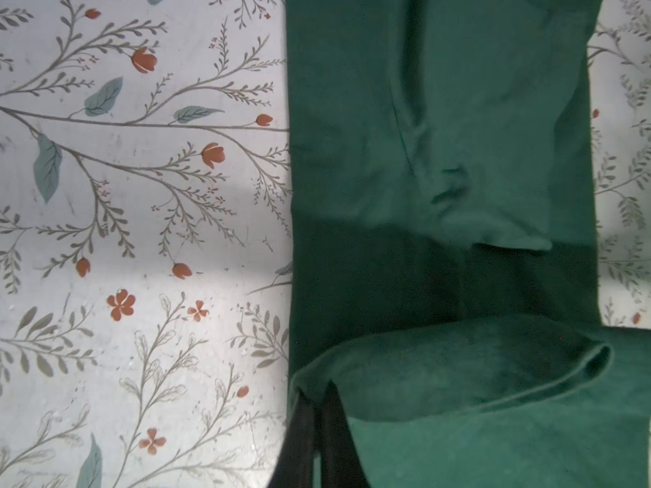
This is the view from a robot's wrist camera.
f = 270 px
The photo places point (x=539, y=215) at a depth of 208 mm.
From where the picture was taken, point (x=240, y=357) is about 174 mm away.
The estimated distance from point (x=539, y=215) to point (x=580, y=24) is 162 mm.
